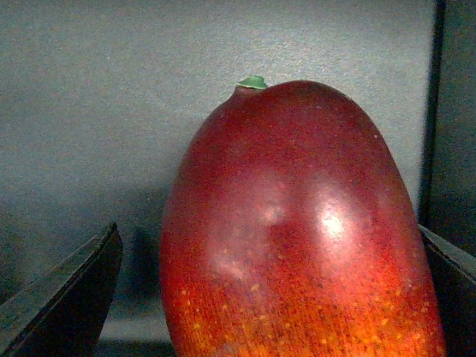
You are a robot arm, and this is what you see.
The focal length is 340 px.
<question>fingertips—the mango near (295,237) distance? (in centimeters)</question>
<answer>approximately 3.7 centimeters</answer>
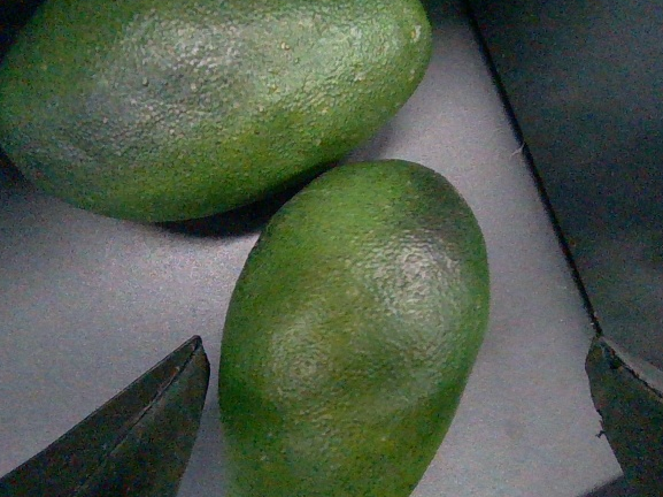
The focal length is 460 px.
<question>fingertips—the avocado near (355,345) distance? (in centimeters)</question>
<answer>approximately 1.6 centimeters</answer>
